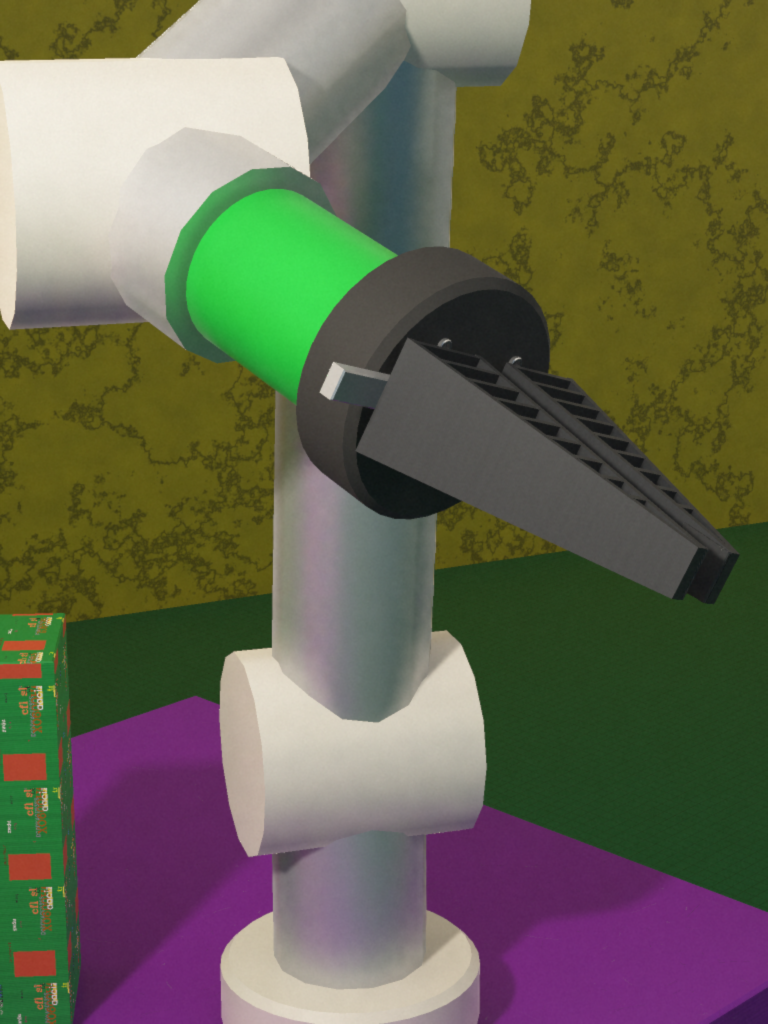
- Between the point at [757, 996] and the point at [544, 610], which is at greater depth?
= point at [544, 610]
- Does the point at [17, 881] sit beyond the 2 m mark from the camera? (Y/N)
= N
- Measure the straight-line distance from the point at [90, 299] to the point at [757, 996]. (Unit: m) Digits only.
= 0.529
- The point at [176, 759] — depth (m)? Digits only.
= 1.331
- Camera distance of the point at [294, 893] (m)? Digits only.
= 0.974
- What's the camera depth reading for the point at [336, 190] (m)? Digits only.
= 0.845
